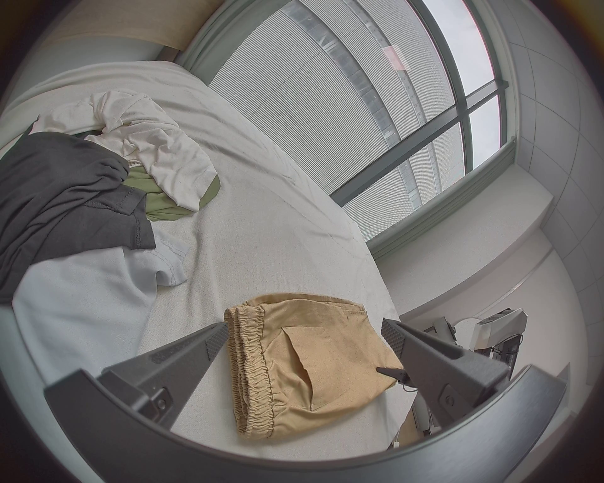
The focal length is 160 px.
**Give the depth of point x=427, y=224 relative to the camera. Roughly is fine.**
Approx. 1.62 meters

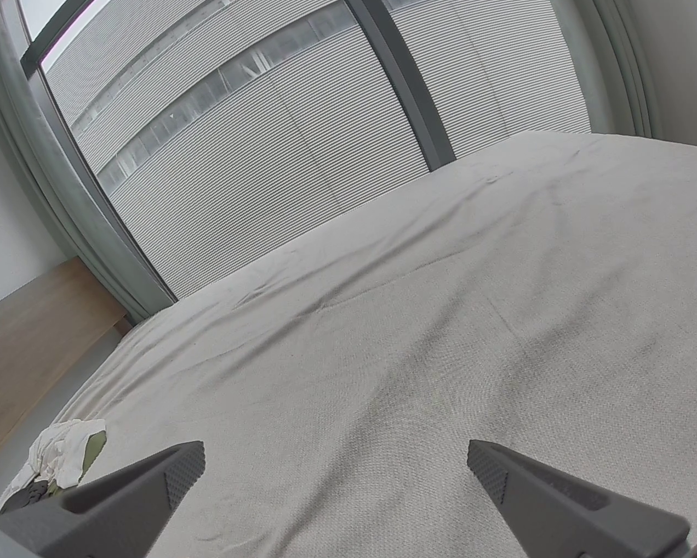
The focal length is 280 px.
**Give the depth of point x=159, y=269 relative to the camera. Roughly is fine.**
Approx. 1.20 meters

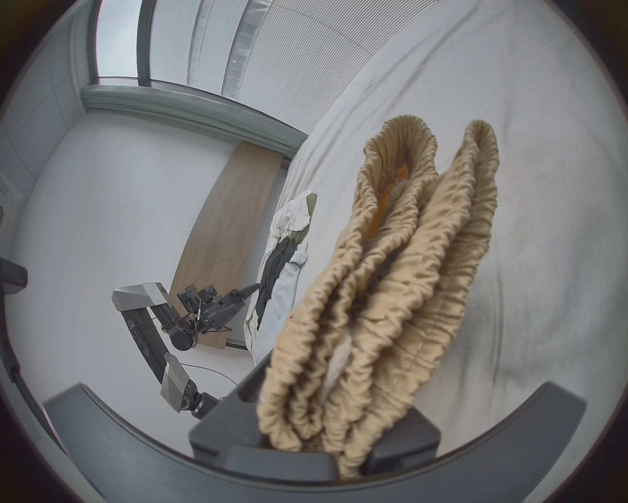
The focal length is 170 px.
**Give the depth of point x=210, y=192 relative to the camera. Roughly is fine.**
Approx. 1.00 meters

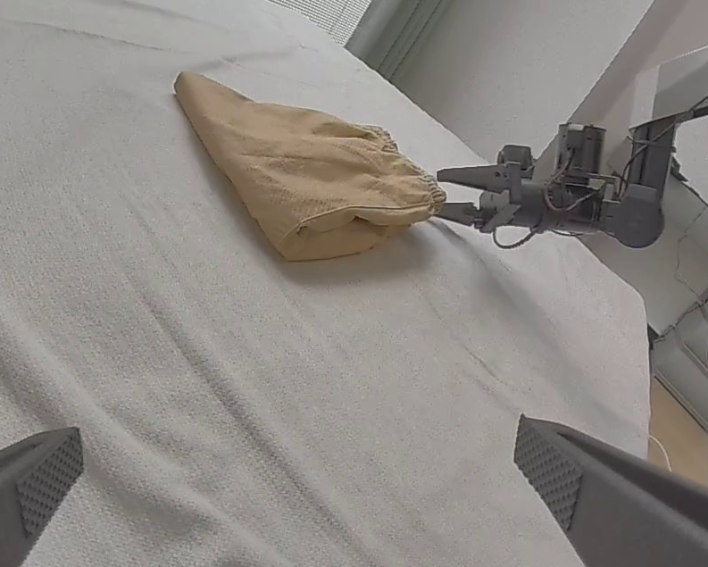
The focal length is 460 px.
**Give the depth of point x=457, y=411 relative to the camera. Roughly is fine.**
Approx. 0.36 meters

